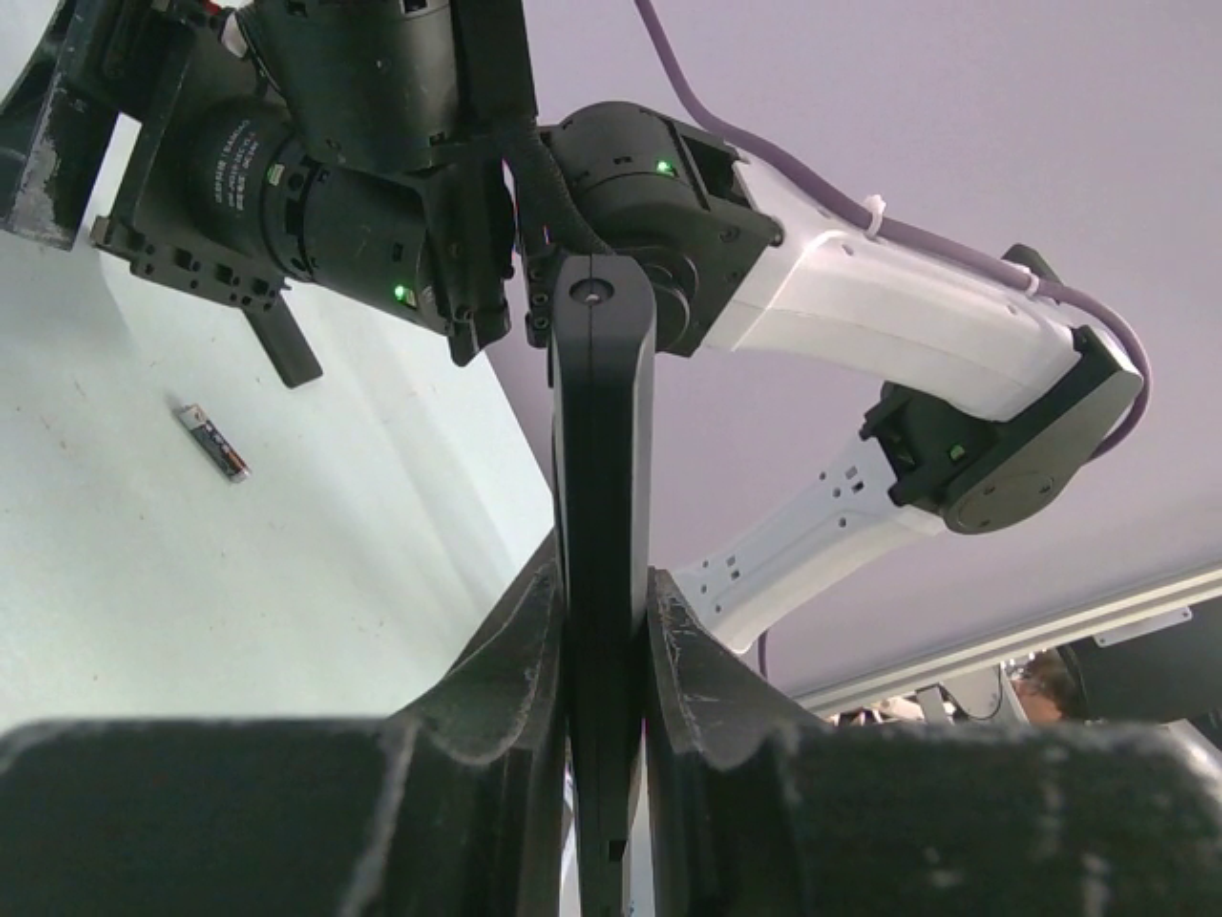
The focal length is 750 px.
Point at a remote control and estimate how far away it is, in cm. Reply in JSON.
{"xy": [604, 421], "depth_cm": 8.8}
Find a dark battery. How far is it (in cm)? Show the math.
Location: (212, 442)
Opposite edges: (182, 405), (243, 478)
Size in pixels = sqrt((243 - 182)^2 + (478 - 405)^2) = 95 px
Real size ≈ 4.3 cm
Distance from the camera = focal length * real size / size in pixels = 750 * 4.3 / 95 = 33.9 cm
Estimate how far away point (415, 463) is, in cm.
55.0
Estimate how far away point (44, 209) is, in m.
0.24
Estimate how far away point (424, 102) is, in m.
0.20
